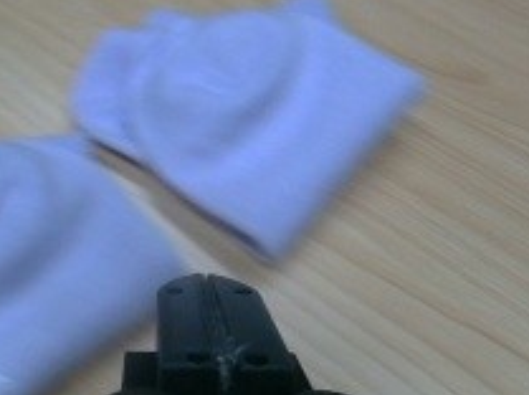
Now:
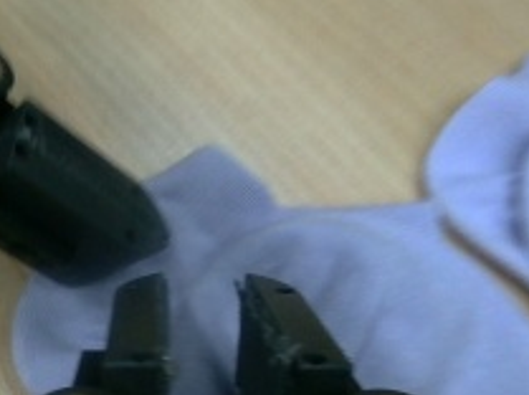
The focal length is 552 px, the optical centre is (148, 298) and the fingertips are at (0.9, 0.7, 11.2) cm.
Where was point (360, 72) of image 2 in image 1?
[30, 44]
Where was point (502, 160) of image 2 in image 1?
[116, 83]
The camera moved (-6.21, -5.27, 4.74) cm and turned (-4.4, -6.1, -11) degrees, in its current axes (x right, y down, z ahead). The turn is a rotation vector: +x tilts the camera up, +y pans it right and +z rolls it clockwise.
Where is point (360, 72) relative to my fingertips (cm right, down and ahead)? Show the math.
In image 1: (30, 44)
Lens distortion: small
Without the rotation = (30, 44) rotated by (4.4, 6.1, 11) degrees = (142, -19)
Disparity in x = 142 - 360 = -218 px
Pixels from centre = 142 - 148 = -6 px
Depth = (focal length * move right - pixels from centre * move ahead) / disparity = (552 * (-6.21) - (-6) * 4.74) / (-218) = (-3427.92 - (-28.44)) / (-218) = -3399.48 / (-218) = 15.6 cm
Right of the camera = (x - centre x) * depth / focal length = (360 - 148) * 15.6 / 552 = 6.0 cm
Down from the camera = (y - centre y) * depth / focal length = (72 - 298) * 15.6 / 552 = -6.4 cm
Offset = (right, down, depth) - fingertips = (6.0, -6.4, 15.6) - (0.9, 0.7, 11.2) = (5.1, -7.1, 4.4) cm
Would closing now pinch that exact spot? no
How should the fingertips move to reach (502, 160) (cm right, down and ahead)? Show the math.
In image 1: (116, 83)
Lens distortion: small
Without the rotation = (116, 83) rotated by (4.4, 6.1, 11) degrees = (222, 35)
Disparity in x = 222 - 502 = -280 px
Pixels from centre = 222 - 148 = 74 px
Depth = (focal length * move right - pixels from centre * move ahead) / disparity = (552 * (-6.21) - 74 * 4.74) / (-280) = (-3427.92 - 350.76) / (-280) = -3778.68 / (-280) = 13.5 cm
Right of the camera = (x - centre x) * depth / focal length = (502 - 148) * 13.5 / 552 = 8.7 cm
Down from the camera = (y - centre y) * depth / focal length = (160 - 298) * 13.5 / 552 = -3.4 cm
Offset = (right, down, depth) - fingertips = (8.7, -3.4, 13.5) - (0.9, 0.7, 11.2) = (7.8, -4.1, 2.3) cm
Would closing now pinch that exact spot? no
